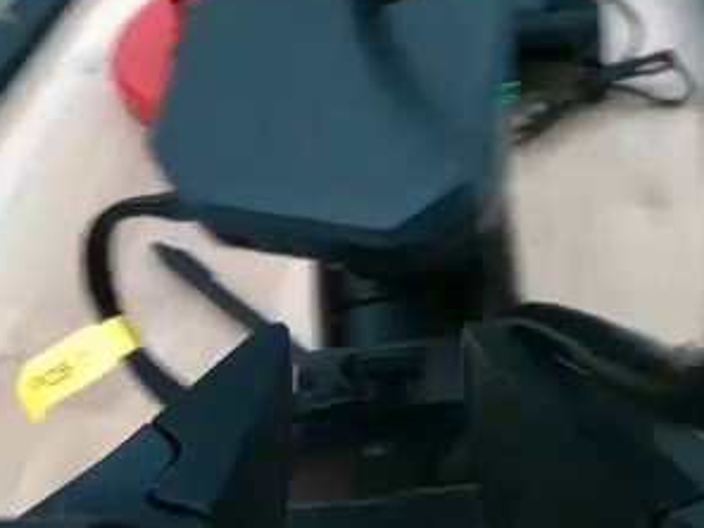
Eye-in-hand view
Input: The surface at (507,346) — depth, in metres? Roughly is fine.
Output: 0.10 metres.
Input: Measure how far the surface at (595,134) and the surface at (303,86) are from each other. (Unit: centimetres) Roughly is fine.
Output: 36 centimetres.
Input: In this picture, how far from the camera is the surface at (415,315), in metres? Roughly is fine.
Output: 0.18 metres.
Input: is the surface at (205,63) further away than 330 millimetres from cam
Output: Nope.
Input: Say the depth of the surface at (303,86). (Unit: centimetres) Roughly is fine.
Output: 13 centimetres.
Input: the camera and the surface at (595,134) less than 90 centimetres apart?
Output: Yep.
